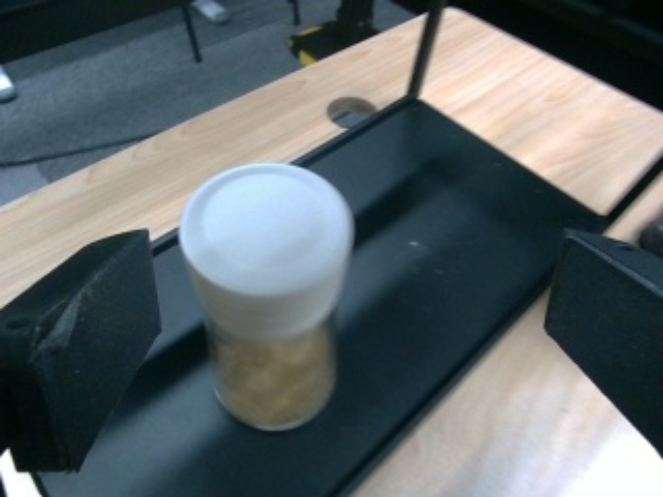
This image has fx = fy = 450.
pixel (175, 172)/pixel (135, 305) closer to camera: pixel (135, 305)
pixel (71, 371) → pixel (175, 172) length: 12.9 inches
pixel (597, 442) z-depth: 10.0 inches
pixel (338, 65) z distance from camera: 19.2 inches
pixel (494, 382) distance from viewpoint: 10.7 inches
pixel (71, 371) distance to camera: 2.7 inches
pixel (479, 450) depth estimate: 9.7 inches
